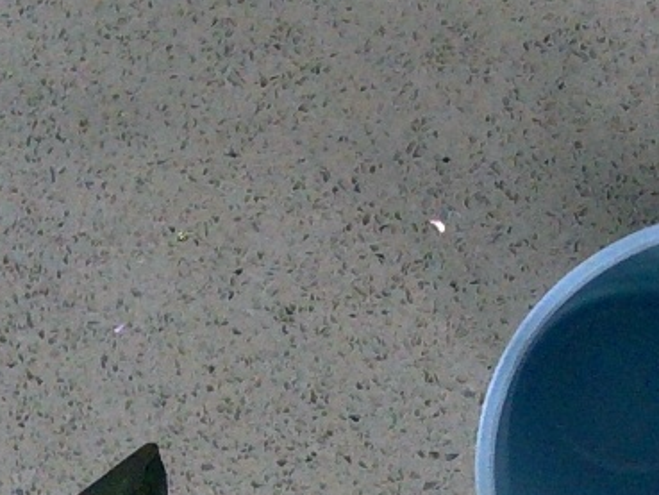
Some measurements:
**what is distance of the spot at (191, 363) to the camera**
Around 22.8 cm.

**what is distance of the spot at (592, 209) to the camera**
Around 20.4 cm.

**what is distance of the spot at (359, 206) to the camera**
Around 22.1 cm.

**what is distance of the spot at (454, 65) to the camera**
Around 22.0 cm.

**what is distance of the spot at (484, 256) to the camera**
Around 21.0 cm.

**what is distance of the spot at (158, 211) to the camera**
Around 23.8 cm.

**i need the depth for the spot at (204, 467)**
Maybe 22.3 cm.

